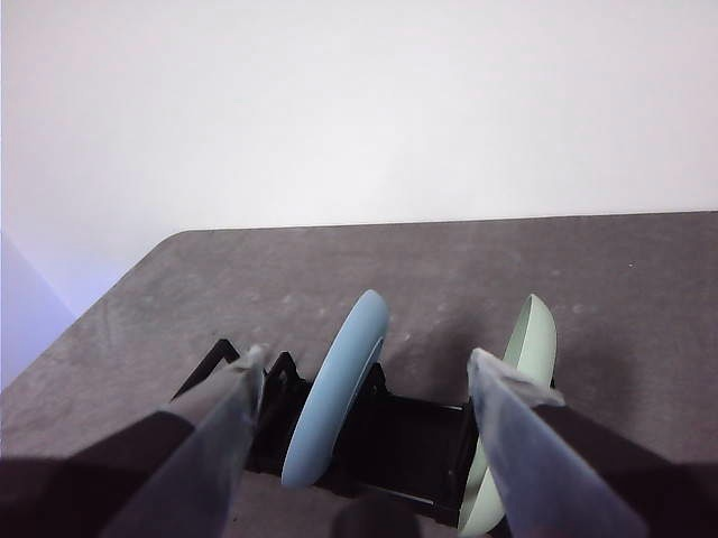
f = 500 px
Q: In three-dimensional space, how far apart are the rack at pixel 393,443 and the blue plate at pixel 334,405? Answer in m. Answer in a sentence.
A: The estimated distance from the blue plate at pixel 334,405 to the rack at pixel 393,443 is 0.159 m.
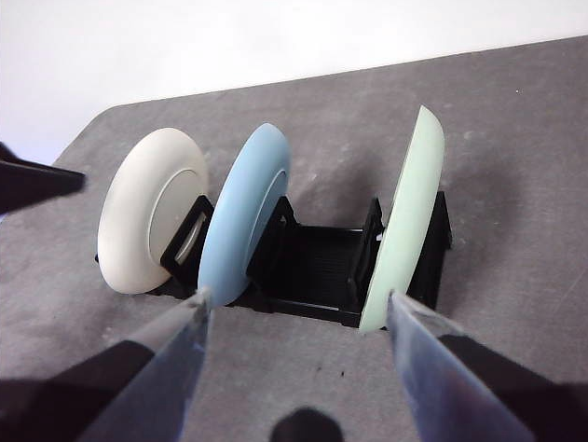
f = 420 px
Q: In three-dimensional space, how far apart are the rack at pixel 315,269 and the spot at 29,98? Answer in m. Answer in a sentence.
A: The estimated distance from the spot at 29,98 to the rack at pixel 315,269 is 0.977 m.
